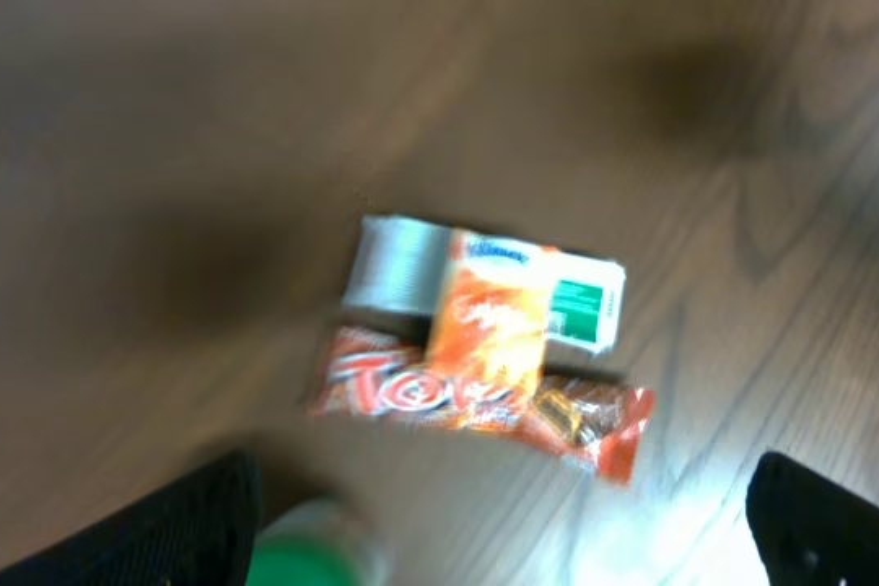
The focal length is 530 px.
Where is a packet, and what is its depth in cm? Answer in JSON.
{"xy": [581, 420], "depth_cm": 29.0}
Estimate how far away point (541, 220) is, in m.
0.327
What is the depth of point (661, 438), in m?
0.313
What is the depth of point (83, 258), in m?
0.296
